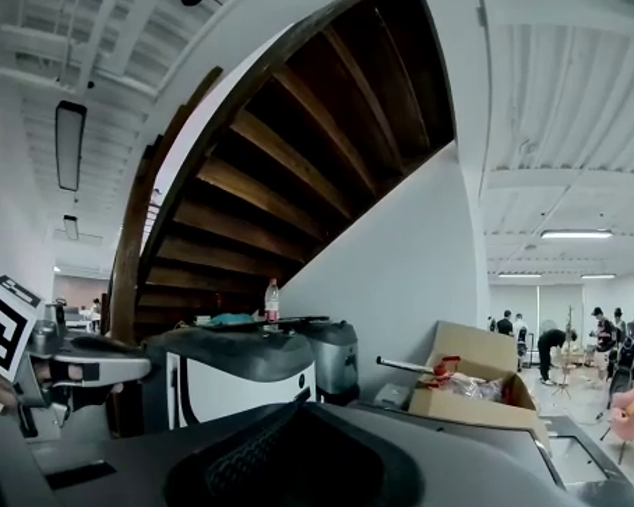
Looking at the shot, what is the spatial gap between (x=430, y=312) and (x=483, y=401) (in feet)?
2.783

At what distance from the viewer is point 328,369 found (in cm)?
105.9

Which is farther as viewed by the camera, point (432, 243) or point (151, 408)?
point (432, 243)

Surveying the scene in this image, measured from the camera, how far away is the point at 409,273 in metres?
1.515

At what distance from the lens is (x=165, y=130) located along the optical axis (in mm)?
1180

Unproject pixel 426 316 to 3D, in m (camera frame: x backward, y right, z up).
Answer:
(-1.393, 0.807, -0.431)

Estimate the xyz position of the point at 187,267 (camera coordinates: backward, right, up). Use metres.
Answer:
(-1.416, -0.964, -0.075)

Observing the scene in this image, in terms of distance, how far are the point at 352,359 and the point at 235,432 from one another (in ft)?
4.559

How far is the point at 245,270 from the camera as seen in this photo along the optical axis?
5.256 ft

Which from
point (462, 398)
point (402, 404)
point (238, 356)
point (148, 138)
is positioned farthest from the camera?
point (148, 138)

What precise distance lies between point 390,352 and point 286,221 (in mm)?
1232

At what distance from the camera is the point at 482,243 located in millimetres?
1687

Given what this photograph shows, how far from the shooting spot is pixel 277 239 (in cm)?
163.9

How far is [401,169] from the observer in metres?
1.586

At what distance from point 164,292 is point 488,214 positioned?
4034 millimetres

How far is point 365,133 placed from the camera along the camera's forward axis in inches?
50.01

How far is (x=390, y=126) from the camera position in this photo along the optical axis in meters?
1.371

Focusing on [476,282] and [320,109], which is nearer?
[320,109]

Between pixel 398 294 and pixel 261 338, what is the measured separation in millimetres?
1201

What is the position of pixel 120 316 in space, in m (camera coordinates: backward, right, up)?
(-0.977, -1.246, -0.340)

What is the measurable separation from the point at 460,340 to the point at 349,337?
0.752 m

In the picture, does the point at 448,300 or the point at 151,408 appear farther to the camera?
the point at 448,300

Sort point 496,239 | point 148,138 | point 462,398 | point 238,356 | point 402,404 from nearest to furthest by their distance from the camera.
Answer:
point 238,356 < point 462,398 < point 402,404 < point 148,138 < point 496,239
